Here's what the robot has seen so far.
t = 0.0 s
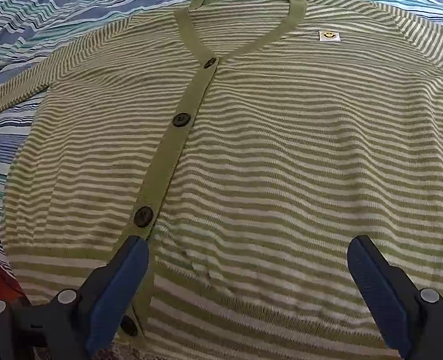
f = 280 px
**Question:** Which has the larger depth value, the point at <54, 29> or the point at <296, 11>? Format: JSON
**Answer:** {"value": "point at <54, 29>"}

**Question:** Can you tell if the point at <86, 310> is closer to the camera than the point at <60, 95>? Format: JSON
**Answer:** {"value": true}

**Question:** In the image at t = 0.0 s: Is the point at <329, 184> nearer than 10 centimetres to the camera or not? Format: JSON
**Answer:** {"value": false}

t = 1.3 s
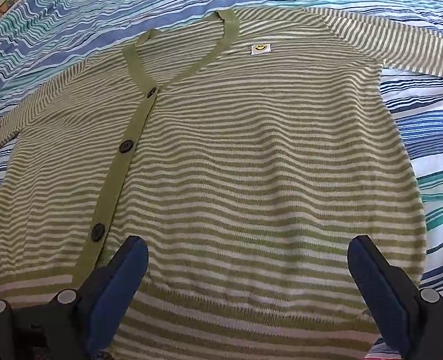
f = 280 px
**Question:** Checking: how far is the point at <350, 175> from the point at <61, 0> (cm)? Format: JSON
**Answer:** {"value_cm": 135.5}

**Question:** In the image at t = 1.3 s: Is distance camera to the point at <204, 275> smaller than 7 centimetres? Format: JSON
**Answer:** {"value": false}

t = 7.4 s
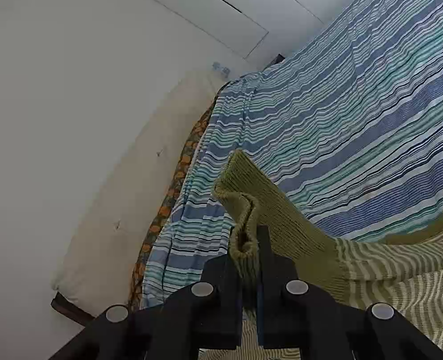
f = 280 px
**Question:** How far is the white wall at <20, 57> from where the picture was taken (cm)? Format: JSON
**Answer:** {"value_cm": 134.7}

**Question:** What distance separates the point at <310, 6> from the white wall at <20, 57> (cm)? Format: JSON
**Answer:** {"value_cm": 219.5}

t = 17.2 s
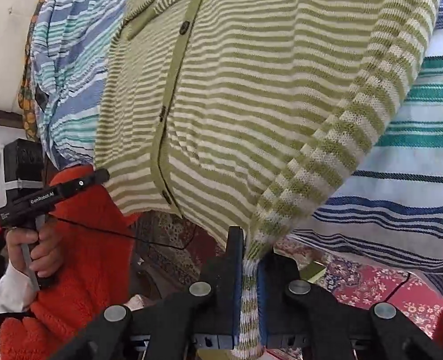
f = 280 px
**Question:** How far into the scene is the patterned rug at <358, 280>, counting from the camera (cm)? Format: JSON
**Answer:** {"value_cm": 53.9}

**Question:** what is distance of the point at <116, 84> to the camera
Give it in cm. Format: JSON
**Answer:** {"value_cm": 35.1}

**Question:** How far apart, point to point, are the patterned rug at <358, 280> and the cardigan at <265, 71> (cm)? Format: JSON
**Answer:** {"value_cm": 56.7}

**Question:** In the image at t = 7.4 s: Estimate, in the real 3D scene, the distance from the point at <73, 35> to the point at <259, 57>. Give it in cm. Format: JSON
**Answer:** {"value_cm": 163.1}

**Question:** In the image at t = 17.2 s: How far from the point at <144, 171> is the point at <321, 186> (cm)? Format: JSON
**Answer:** {"value_cm": 20.5}

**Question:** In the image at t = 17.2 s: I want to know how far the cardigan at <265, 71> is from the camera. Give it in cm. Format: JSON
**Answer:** {"value_cm": 14.7}

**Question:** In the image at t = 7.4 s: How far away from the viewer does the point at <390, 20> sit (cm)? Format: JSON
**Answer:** {"value_cm": 68.4}

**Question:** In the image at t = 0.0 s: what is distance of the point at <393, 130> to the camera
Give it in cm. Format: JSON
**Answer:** {"value_cm": 17.8}

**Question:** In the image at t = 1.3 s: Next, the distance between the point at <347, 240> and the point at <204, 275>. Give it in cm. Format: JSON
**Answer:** {"value_cm": 8.5}

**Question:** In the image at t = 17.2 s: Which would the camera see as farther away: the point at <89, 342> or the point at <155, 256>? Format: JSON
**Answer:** {"value": "point at <155, 256>"}

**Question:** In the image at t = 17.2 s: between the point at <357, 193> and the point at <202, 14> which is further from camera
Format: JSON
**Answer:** {"value": "point at <202, 14>"}

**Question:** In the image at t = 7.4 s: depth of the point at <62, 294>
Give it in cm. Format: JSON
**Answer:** {"value_cm": 101.5}

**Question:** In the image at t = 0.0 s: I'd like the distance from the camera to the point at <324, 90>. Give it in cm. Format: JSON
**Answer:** {"value_cm": 21.4}

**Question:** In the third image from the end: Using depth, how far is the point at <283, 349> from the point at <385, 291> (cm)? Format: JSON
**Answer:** {"value_cm": 9.8}

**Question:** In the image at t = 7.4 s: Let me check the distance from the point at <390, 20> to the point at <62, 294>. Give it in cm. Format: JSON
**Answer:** {"value_cm": 170.3}

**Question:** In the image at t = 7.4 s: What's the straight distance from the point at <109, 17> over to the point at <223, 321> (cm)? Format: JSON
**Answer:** {"value_cm": 242.5}

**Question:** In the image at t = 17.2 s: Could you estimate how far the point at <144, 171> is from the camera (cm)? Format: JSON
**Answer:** {"value_cm": 26.4}

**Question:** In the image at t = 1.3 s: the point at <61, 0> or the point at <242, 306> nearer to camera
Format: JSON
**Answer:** {"value": "point at <242, 306>"}

